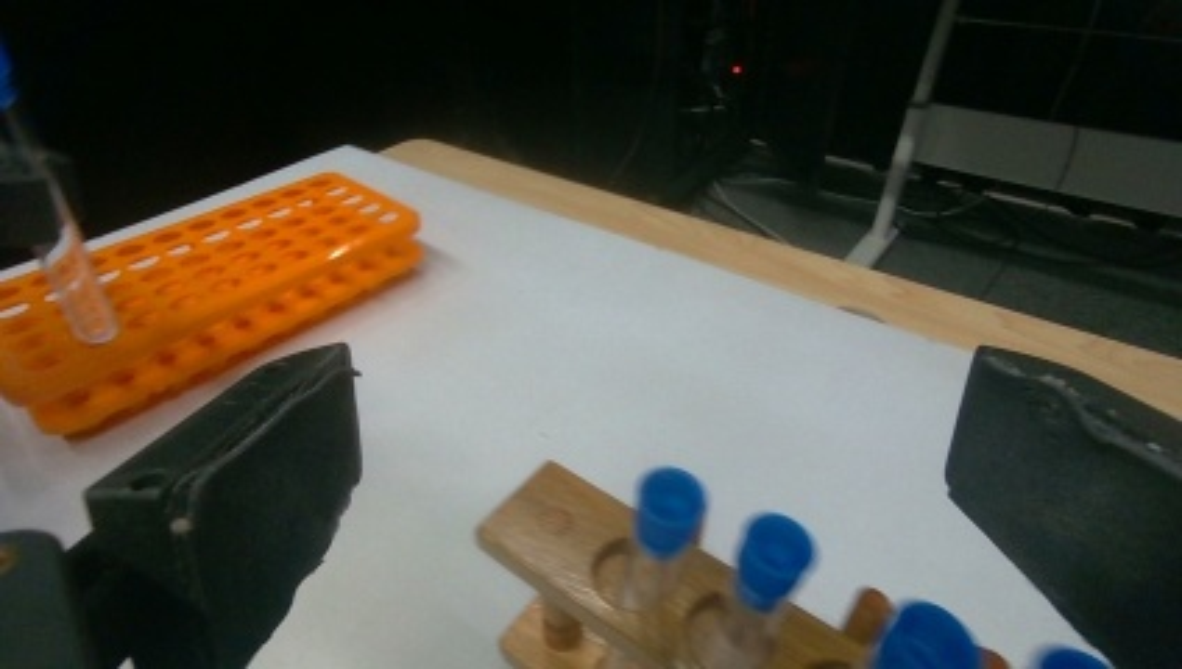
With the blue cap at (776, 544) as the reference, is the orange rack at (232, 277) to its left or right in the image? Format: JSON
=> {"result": "left"}
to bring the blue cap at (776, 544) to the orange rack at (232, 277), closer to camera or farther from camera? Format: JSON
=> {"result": "farther"}
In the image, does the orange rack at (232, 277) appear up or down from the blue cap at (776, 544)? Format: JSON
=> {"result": "up"}
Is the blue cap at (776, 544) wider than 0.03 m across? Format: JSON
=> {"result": false}
